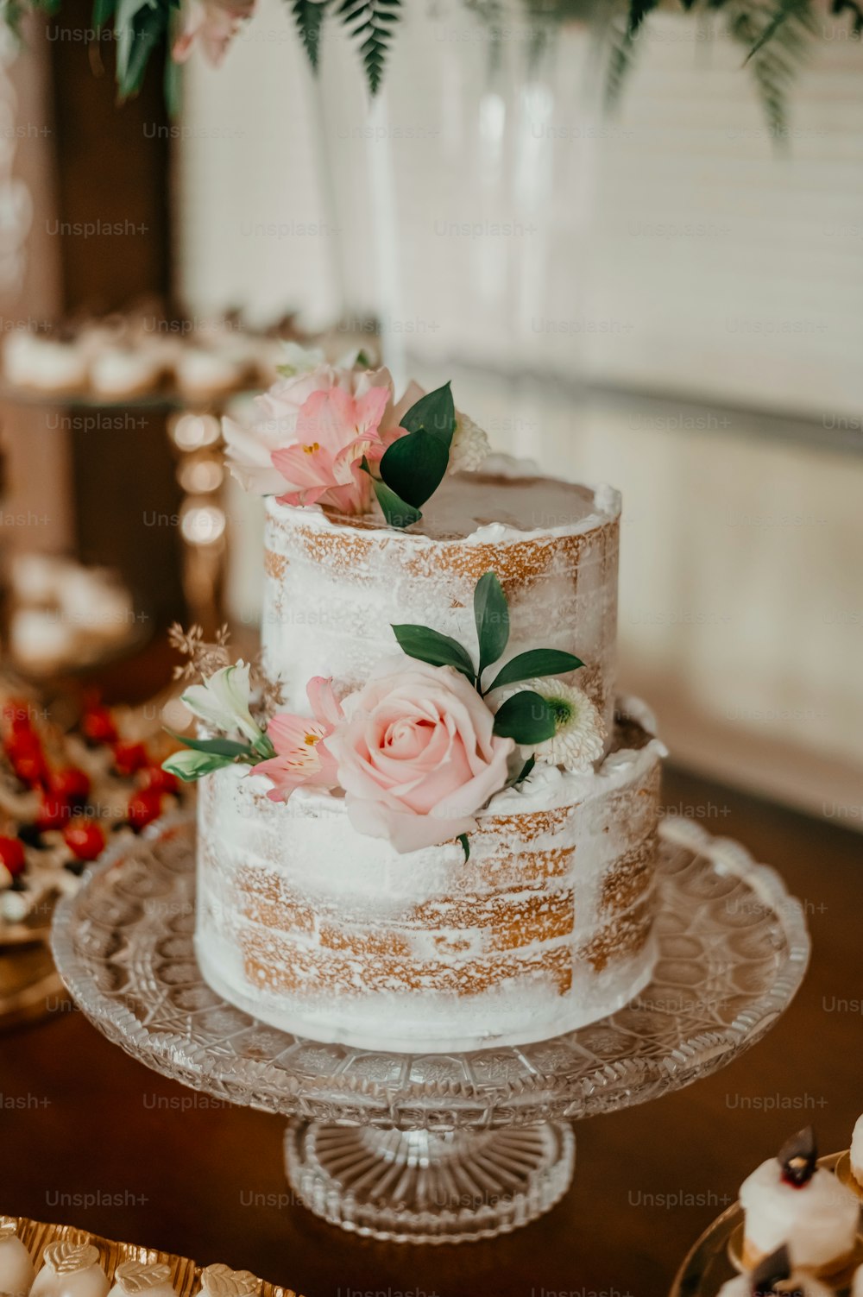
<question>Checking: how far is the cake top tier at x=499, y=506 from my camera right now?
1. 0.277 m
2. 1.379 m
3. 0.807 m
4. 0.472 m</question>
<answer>3</answer>
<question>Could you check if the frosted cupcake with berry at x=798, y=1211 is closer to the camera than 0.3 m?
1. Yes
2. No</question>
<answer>2</answer>
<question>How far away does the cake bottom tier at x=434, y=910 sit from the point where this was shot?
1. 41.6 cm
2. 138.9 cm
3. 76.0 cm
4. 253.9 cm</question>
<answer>3</answer>
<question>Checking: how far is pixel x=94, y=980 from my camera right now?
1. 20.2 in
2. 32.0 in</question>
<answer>2</answer>
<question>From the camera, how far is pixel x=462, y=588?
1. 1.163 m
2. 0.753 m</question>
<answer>2</answer>
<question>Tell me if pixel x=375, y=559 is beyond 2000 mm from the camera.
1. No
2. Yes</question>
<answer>1</answer>
